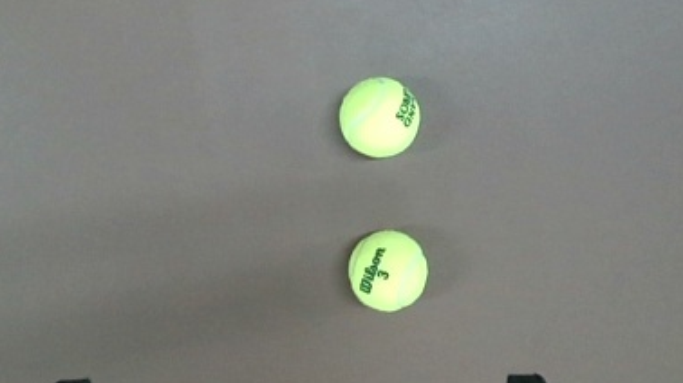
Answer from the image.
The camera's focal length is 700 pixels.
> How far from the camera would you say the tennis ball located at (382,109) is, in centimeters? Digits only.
56.5
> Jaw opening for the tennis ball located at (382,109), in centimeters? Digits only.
6.5
